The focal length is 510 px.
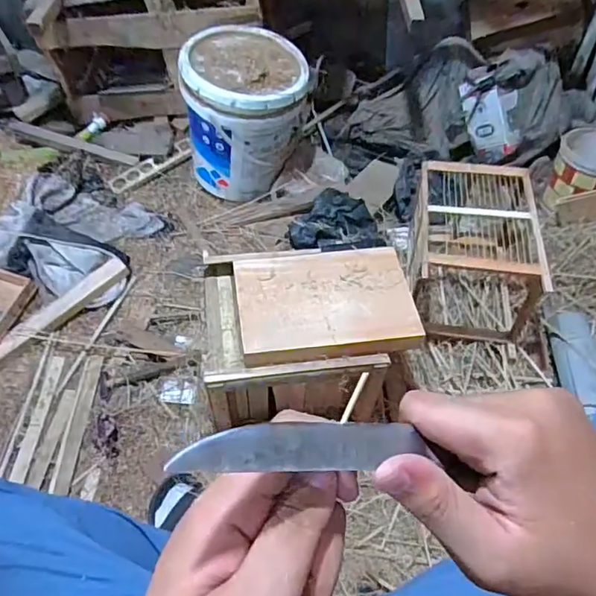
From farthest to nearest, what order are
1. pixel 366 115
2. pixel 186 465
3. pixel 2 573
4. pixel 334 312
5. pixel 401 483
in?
pixel 366 115
pixel 334 312
pixel 2 573
pixel 401 483
pixel 186 465

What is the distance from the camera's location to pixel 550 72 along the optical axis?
144.3 cm

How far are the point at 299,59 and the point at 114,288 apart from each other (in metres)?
0.697

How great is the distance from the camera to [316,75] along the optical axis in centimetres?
168.9

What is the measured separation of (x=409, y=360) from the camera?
105.6cm

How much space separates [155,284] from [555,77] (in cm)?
124.7

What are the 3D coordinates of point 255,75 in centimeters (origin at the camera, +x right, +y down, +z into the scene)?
(-9.7, -51.1, 116.8)

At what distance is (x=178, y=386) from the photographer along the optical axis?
1043mm

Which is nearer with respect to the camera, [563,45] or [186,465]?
[186,465]

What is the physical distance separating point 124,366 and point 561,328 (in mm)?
917

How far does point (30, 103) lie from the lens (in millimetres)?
1681

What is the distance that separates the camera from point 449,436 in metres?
0.222

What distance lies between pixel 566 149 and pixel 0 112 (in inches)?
66.04

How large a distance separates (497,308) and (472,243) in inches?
7.36

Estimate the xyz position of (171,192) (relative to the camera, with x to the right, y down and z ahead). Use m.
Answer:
(-0.354, -0.296, 1.426)

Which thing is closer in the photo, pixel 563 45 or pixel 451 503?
pixel 451 503

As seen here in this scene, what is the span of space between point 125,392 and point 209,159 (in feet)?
2.055

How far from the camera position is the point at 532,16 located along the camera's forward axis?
5.344 ft

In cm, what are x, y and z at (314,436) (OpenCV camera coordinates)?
(0.6, 5.4, 19.9)

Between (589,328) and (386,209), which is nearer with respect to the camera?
(589,328)

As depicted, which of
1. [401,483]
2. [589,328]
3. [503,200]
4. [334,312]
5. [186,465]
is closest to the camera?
[186,465]

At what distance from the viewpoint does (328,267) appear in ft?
2.824

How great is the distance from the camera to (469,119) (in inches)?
56.21
